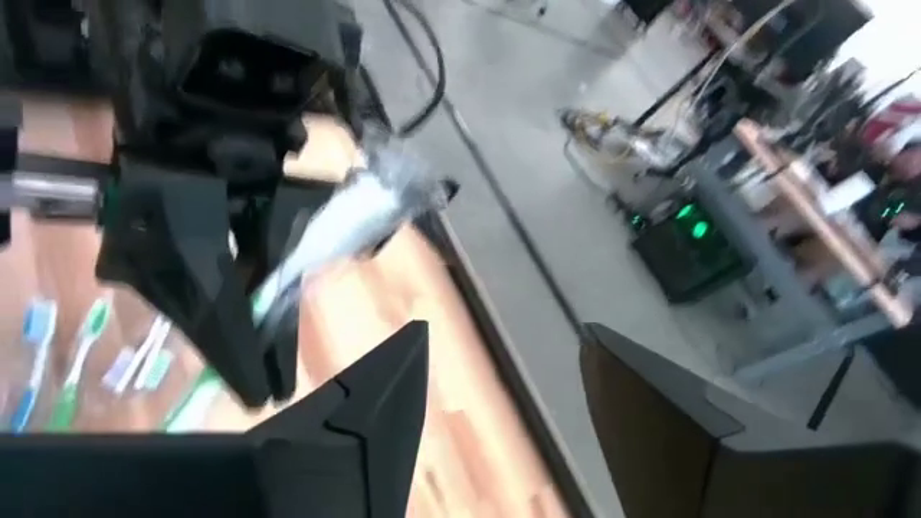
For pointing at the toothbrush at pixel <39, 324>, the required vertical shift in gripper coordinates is down.
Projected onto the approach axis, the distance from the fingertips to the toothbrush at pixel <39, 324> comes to 20 cm.
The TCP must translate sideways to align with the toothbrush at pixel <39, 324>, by 32 cm left.
